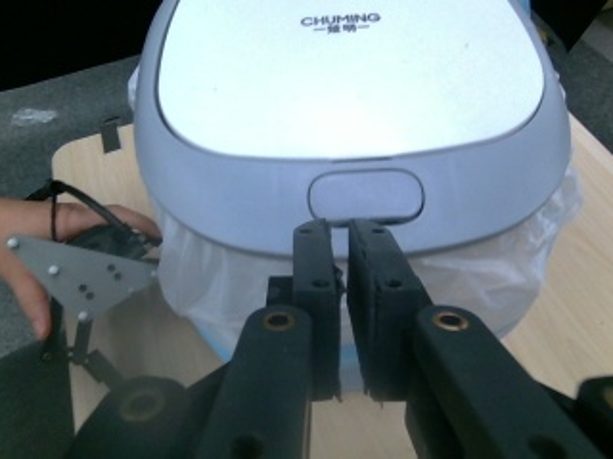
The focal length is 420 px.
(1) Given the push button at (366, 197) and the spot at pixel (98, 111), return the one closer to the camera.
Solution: The push button at (366, 197).
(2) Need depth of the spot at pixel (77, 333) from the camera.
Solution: 31.6 centimetres.
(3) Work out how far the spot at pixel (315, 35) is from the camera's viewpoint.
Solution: 18.9 centimetres.
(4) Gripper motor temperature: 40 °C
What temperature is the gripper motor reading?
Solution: The gripper motor is reading 40 °C.
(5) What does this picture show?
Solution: A dark robotic gripper is in front of a lidded bin with a white plastic bag lining, while a person's hand is visible at the left.
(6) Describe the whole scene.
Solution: A bin with a pale lid and a grey-blue rim sits on a light wooden surface, with a white plastic bag sticking out from under the rim. Black gripper jaws reach in from the bottom of the view toward the front of the lid. At the left, a hand is next to a grey metal plate and some black cable, with dark grey carpet behind.
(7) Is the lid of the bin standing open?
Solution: No, the lid is closed.
